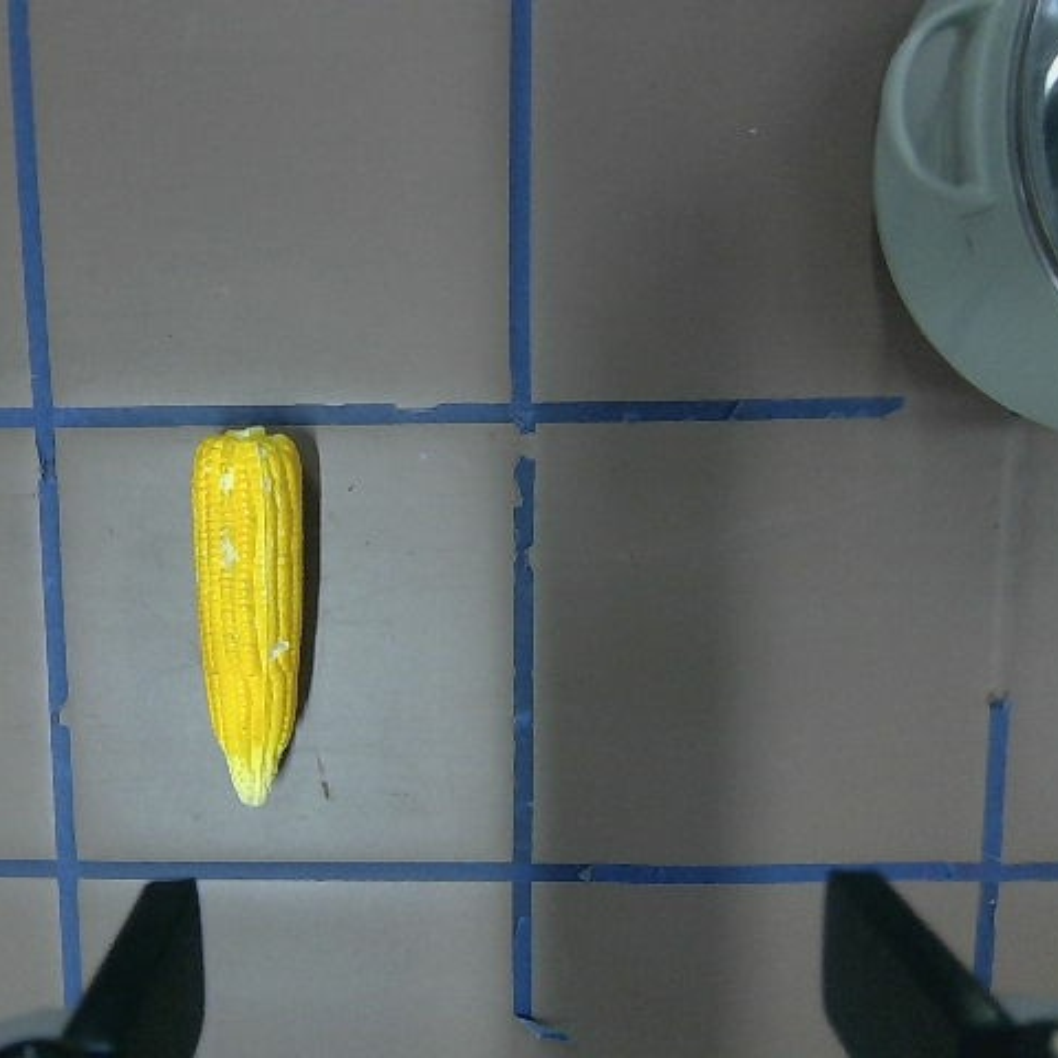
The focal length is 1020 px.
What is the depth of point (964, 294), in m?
0.410
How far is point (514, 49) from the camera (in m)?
0.477
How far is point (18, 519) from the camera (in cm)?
51.4
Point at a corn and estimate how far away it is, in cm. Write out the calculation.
Location: (250, 607)
Edges: (246, 430), (246, 803)
Size in pixels = 803 - 430 = 373 px
Physical size ≈ 18.2 cm
Depth = focal length · physical size / size in pixels = 1020 · 18.2 / 373 = 49.8 cm
